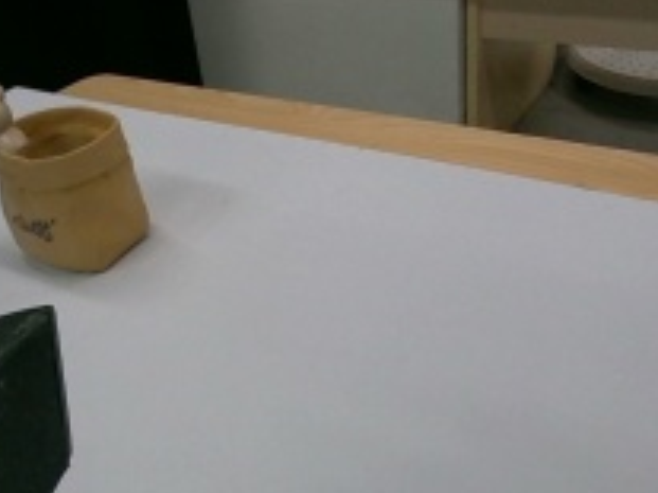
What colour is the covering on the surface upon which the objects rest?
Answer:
White or light grey.
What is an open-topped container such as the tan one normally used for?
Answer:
It is normally used for holding or storing small items.
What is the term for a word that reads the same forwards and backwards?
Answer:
A palindrome.
How far off is point (x=332, y=430) from the cup at (x=65, y=189)? Reply in plain English.
Answer:
Around 20.1 cm.
What's the depth of the cup at (x=65, y=189) in this frame? Reply in plain English.
Answer:
I'd say 37.4 cm.
Point (x=418, y=39) is how far from point (x=119, y=233)? Reply in plain English.
Answer:
Close to 125.3 cm.
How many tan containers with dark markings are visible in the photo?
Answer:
One.
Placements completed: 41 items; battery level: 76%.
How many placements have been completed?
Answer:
A total of 41 items have been placed.
